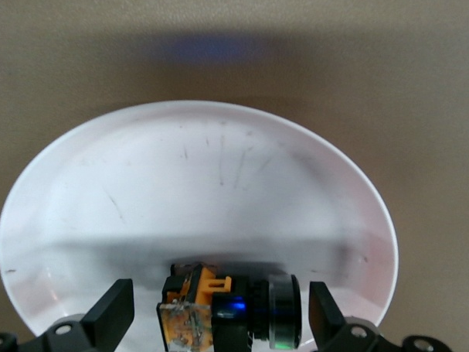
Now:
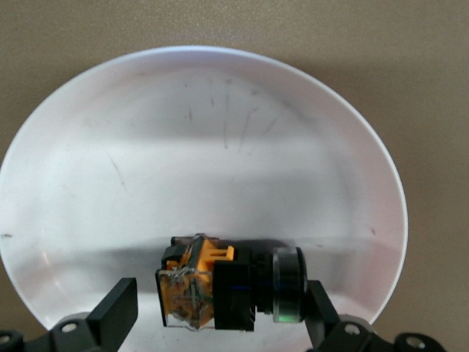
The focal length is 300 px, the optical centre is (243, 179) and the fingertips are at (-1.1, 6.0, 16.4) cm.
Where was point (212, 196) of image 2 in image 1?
[209, 228]
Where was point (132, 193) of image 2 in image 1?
[131, 225]
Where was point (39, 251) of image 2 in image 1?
[42, 280]
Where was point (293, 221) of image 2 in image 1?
[289, 249]
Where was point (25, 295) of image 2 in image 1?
[28, 318]
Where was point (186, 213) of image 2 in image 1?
[184, 243]
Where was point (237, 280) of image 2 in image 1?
[235, 310]
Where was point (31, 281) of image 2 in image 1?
[36, 309]
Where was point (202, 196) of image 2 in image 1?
[199, 228]
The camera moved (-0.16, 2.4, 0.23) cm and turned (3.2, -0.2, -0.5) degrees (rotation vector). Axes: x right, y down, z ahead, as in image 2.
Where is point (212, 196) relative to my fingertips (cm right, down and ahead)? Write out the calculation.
Same point in image 1: (209, 228)
Lens distortion: small
With the camera's turn undone = (209, 228) rotated by (-3.2, 0.2, 0.5) degrees = (209, 245)
Shift in y = 245 − 196 = 49 px
Pixels from centre = 245 − 179 = 66 px
Depth = (focal length × move down − pixels from centre × move ahead) / shift = (300 × 2.4 − 66 × 0.23) / 49 = (720 − 15.18) / 49 = 704.82 / 49 = 14.4 cm
Right of the camera = (x − centre x) × depth / focal length = (212 − 243) × 14.4 / 300 = -1.5 cm
Down from the camera = (y − centre y) × depth / focal length = (196 − 179) × 14.4 / 300 = 0.8 cm
Offset = (right, down, depth) − fingertips = (-1.5, 0.8, 14.4) − (-1.1, 6.0, 16.4) = (-0.4, -5.2, -2.0) cm
Between the fingers? no
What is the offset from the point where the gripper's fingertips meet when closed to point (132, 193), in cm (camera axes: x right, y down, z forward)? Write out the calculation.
Same point in image 1: (131, 225)
Lens distortion: small
With the camera's turn undone = (131, 225) rotated by (-3.2, 0.2, 0.5) degrees = (131, 241)
Shift in y = 241 − 193 = 48 px
Pixels from centre = 241 − 179 = 62 px
Depth = (focal length × move down − pixels from centre × move ahead) / shift = (300 × 2.4 − 62 × 0.23) / 48 = (720 − 14.26) / 48 = 705.74 / 48 = 14.7 cm
Right of the camera = (x − centre x) × depth / focal length = (132 − 243) × 14.7 / 300 = -5.4 cm
Down from the camera = (y − centre y) × depth / focal length = (193 − 179) × 14.7 / 300 = 0.7 cm
Offset = (right, down, depth) − fingertips = (-5.4, 0.7, 14.7) − (-1.1, 6.0, 16.4) = (-4.3, -5.3, -1.7) cm
Between the fingers? no
